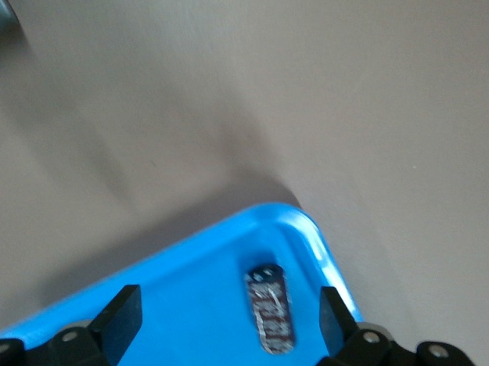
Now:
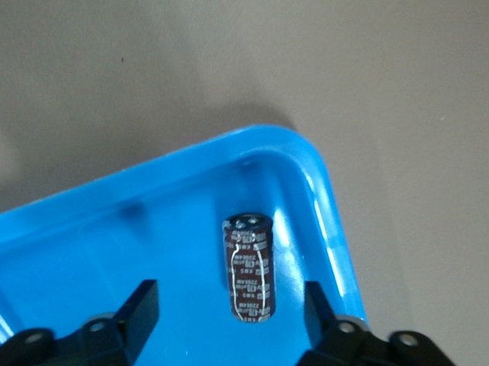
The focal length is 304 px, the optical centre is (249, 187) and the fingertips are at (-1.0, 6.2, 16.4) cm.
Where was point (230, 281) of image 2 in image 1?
[256, 323]
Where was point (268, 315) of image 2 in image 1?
[292, 347]
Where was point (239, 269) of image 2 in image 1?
[261, 312]
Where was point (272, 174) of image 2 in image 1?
[279, 232]
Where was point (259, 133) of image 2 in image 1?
[262, 208]
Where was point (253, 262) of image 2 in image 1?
[271, 306]
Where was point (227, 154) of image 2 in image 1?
[240, 226]
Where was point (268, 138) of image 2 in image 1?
[270, 212]
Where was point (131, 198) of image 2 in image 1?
[172, 268]
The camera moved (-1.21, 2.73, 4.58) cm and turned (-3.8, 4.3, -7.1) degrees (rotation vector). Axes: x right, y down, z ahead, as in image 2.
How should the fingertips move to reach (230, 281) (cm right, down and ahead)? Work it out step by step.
Match in image 1: (256, 323)
Lens distortion: small
Corrected for the turn = (256, 323) rotated by (3.8, -4.3, 7.1) degrees = (218, 298)
Disparity in y = 298 - 281 = 17 px
Pixels from centre = 298 - 187 = 111 px
Depth = (focal length × move down - pixels from centre × move ahead) / disparity = (304 × 2.73 - 111 × 4.58) / 17 = (829.92 - 508.38) / 17 = 321.54 / 17 = 18.9 cm
Right of the camera = (x - centre x) × depth / focal length = (230 - 249) × 18.9 / 304 = -1.2 cm
Down from the camera = (y - centre y) × depth / focal length = (281 - 187) × 18.9 / 304 = 5.8 cm
From the fingertips = (right, down, depth) - fingertips = (-1.2, 5.8, 18.9) - (-1.0, 6.2, 16.4) = (-0.2, -0.4, 2.5) cm
If I closed now, would that point be between the fingertips? no
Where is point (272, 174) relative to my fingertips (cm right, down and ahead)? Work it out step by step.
Match in image 1: (279, 232)
Lens distortion: small
Corrected for the turn = (279, 232) rotated by (3.8, -4.3, 7.1) degrees = (252, 213)
Disparity in y = 213 - 174 = 39 px
Pixels from centre = 213 - 187 = 26 px
Depth = (focal length × move down - pixels from centre × move ahead) / disparity = (304 × 2.73 - 26 × 4.58) / 39 = (829.92 - 119.08) / 39 = 710.84 / 39 = 18.2 cm
Right of the camera = (x - centre x) × depth / focal length = (272 - 249) × 18.2 / 304 = 1.4 cm
Down from the camera = (y - centre y) × depth / focal length = (174 - 187) × 18.2 / 304 = -0.8 cm
From the fingertips = (right, down, depth) - fingertips = (1.4, -0.8, 18.2) - (-1.0, 6.2, 16.4) = (2.4, -7.0, 1.8) cm
If I closed now, would that point be between the fingertips? no
